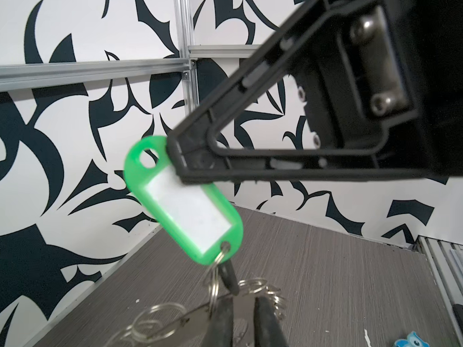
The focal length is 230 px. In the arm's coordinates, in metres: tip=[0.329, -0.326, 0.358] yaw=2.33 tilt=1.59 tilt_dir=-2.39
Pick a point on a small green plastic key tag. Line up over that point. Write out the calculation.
Small green plastic key tag: at (196, 214)
Spot straight below the gripper: (239, 313)
Offset right in the image ≈ -0.014 m
Offset up in the image ≈ 0.005 m
Image right, in the arm's axes = (cos(yaw), sin(yaw)) = (cos(2.33), sin(2.33)) = (-0.688, 0.725)
Image up, in the arm's axes = (-sin(yaw), cos(yaw)) = (-0.725, -0.688)
Move = offset right × image right + offset up × image up = -0.014 × (-0.688, 0.725) + 0.005 × (-0.725, -0.688) = (0.006, -0.014) m
New position = tip + move = (0.329, -0.326) + (0.006, -0.014) = (0.335, -0.340) m
Length of the move = √(0.006² + (-0.014)²) = 0.015 m
Already lined up (within 0.02 m)? 0.015 < 0.02, so yes
